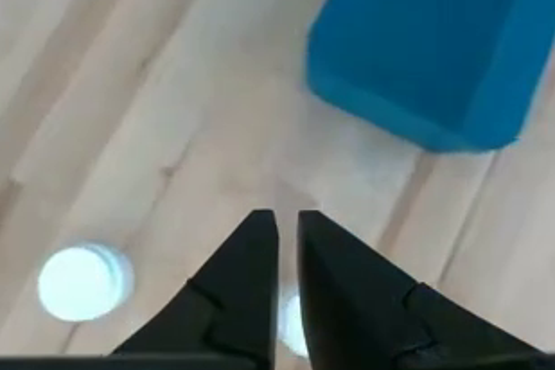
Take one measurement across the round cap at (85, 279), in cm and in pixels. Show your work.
Physical size ≈ 3.6 cm
Edges: (85, 245), (85, 320)
Size in pixels = 320 − 245 = 75 px
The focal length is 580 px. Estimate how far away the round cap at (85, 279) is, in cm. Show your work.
Distance = focal length × physical size / size in pixels = 580 × 3.6 / 75 = 27.8 cm
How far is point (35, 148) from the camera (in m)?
0.367
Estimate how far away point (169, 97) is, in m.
0.376
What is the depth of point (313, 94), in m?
0.380
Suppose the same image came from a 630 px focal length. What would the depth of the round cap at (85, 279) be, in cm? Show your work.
Distance = focal length × physical size / size in pixels = 630 × 3.6 / 75 = 30.2 cm
